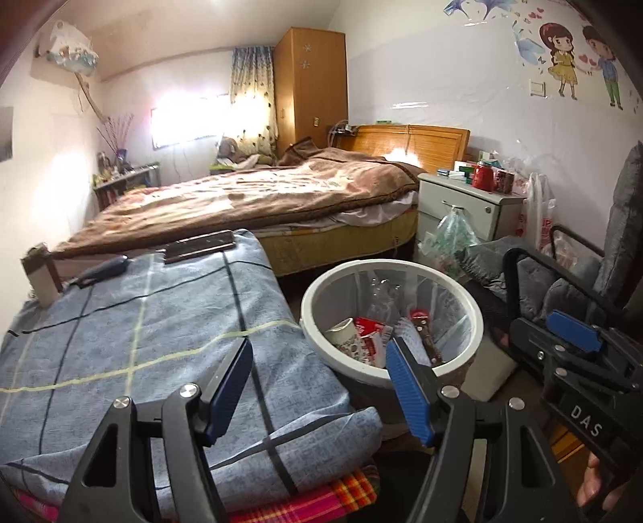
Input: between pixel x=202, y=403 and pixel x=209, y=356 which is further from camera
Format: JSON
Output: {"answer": "pixel x=209, y=356"}
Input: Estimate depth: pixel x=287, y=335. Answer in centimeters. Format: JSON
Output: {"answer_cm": 27.2}
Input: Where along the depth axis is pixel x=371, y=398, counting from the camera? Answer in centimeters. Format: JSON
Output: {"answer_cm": 23.6}
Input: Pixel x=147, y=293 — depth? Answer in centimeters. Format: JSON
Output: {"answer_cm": 34.4}
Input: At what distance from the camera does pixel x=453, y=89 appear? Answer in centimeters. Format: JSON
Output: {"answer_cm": 98.1}
